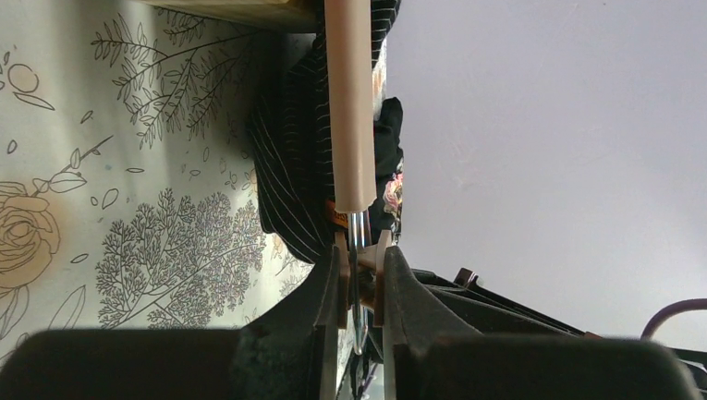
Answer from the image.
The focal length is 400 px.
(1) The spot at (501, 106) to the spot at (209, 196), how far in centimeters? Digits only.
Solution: 70
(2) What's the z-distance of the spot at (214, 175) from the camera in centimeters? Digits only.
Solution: 20
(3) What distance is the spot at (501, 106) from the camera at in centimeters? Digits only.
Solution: 77
